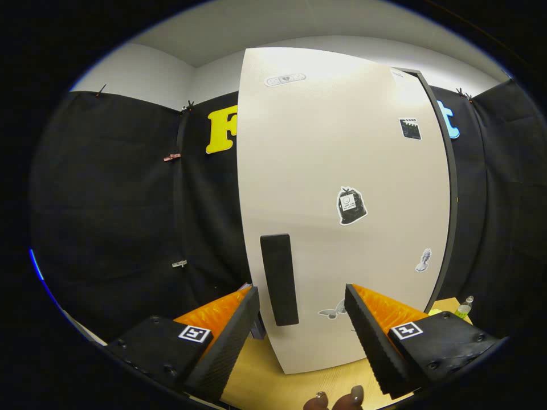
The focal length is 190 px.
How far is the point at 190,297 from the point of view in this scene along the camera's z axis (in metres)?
0.929

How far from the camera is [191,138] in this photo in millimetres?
974

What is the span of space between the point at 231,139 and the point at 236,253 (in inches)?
26.71

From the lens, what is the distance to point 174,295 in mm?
837

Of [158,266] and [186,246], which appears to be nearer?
[158,266]

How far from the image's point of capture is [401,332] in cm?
5.0

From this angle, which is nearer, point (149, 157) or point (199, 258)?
point (149, 157)

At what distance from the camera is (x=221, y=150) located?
0.920 metres

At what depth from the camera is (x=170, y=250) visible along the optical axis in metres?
0.904

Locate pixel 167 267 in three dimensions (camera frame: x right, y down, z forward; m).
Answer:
(-0.599, 0.378, 0.860)

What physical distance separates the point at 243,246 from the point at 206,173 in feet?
1.595

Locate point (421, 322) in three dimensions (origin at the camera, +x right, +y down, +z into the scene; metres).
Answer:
(0.070, 0.067, 0.051)

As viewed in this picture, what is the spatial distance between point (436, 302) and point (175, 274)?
1.363 meters

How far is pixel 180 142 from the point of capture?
985 millimetres

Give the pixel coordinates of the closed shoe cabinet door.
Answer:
[341,171]

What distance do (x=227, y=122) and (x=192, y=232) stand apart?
71.2cm

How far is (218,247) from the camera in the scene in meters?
0.974

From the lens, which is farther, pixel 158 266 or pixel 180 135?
pixel 180 135
